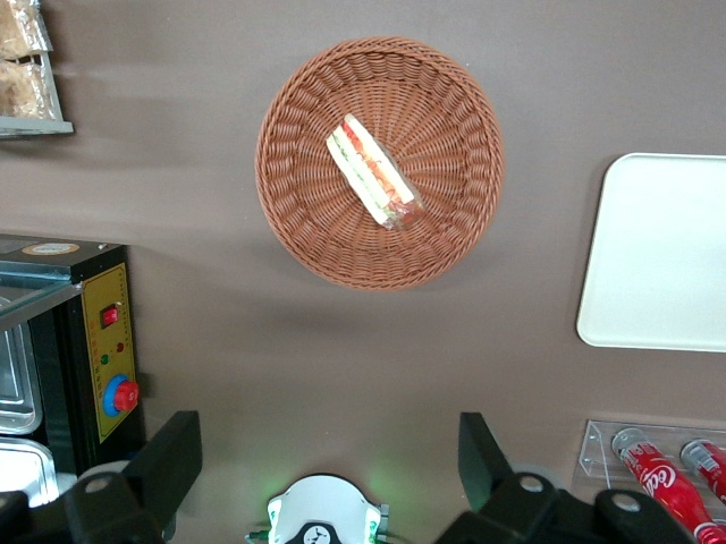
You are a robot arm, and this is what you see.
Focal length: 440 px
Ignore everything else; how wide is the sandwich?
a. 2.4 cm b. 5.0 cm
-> b
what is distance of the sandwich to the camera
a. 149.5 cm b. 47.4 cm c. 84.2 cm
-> b
